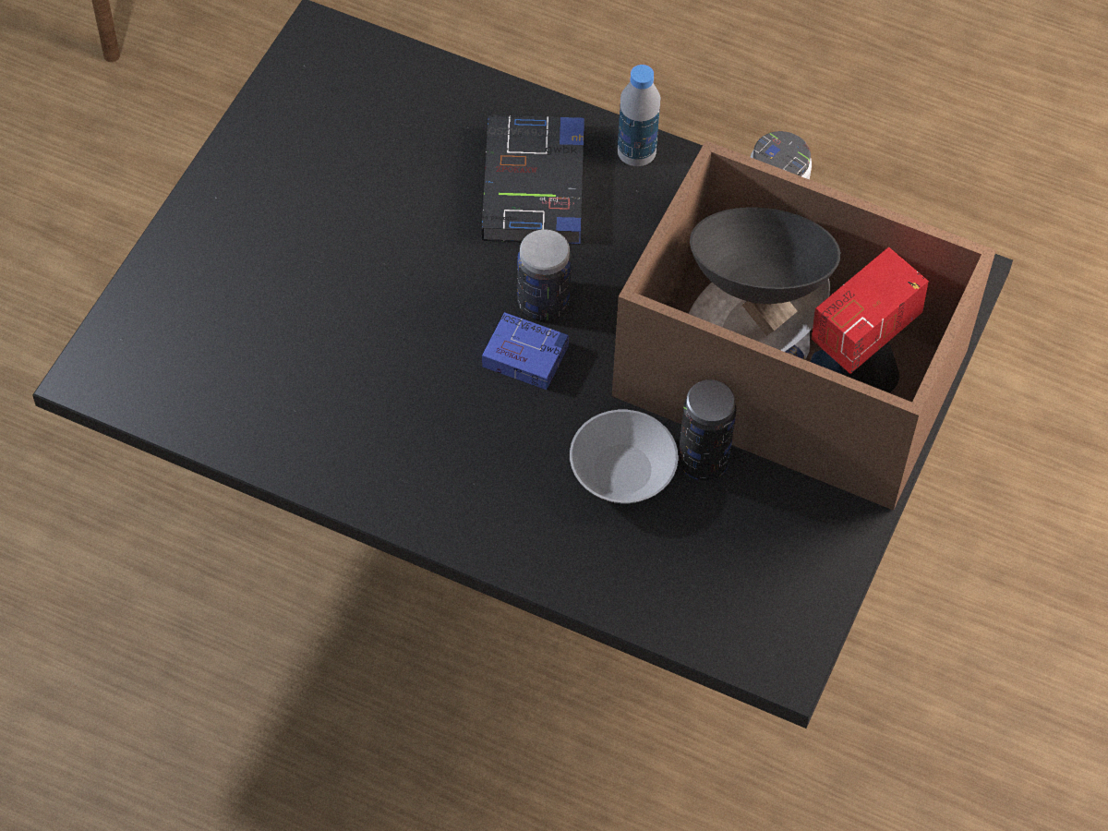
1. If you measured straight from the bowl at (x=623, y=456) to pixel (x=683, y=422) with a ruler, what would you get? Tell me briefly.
Roughly 0.12 m in a straight line.
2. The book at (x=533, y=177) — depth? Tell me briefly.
I'd estimate 3.25 m.
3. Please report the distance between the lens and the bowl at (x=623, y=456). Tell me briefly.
Roughly 3.06 m.
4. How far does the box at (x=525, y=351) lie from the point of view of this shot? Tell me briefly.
3.11 m.
